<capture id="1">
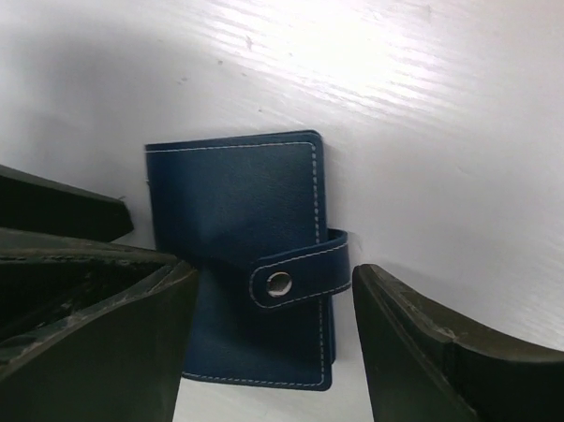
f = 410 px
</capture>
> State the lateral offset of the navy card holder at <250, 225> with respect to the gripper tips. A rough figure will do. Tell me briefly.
Looks like 0.01m left.
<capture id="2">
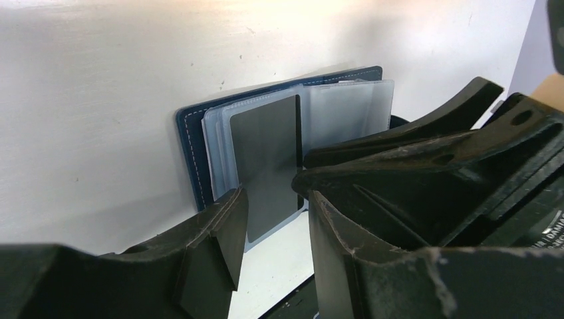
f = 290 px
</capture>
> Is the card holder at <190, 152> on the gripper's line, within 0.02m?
no
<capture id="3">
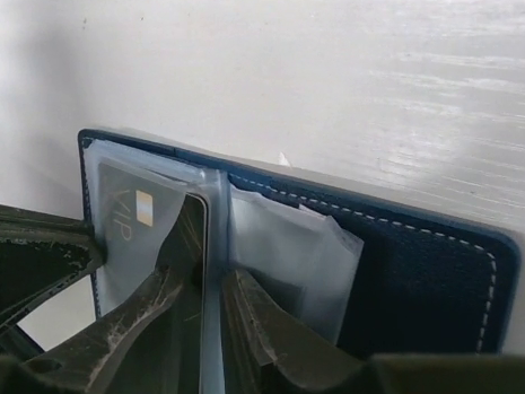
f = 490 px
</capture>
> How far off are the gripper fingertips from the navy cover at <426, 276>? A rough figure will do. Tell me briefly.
Approximately 0.07m.
